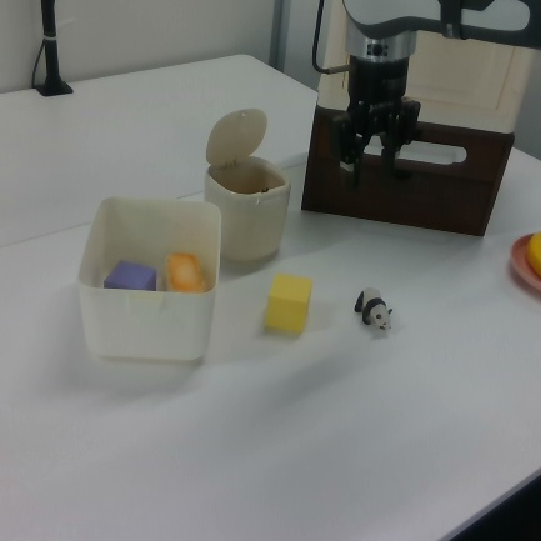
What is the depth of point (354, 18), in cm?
79.9
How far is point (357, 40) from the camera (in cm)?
91.7
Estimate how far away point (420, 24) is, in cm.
74.6
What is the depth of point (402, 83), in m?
0.946
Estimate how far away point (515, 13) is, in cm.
67.4
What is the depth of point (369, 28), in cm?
79.3
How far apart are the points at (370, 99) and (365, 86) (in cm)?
1.7
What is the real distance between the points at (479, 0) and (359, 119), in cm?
29.1
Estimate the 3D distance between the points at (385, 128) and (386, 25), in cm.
23.7
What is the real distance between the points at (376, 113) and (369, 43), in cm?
10.2
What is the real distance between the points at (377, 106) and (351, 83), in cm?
4.8
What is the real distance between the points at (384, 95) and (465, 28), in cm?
23.3
